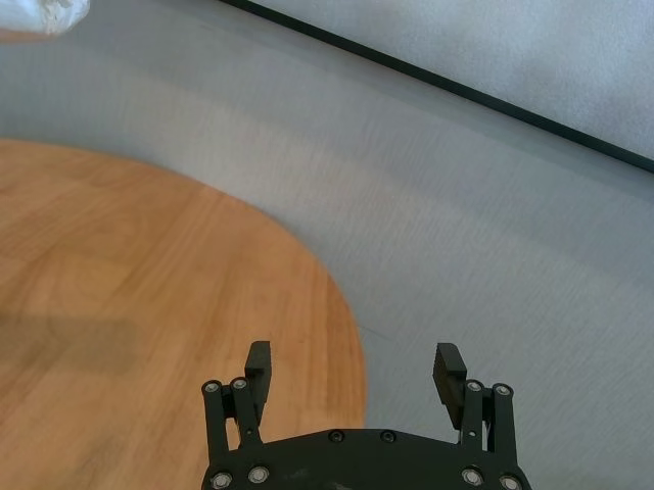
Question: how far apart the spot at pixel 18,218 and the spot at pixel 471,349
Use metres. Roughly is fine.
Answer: 0.58

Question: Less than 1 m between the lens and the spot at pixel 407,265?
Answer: yes

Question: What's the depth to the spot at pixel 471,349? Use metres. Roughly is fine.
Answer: 0.59

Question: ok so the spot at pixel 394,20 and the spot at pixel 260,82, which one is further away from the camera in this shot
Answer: spot at pixel 260,82

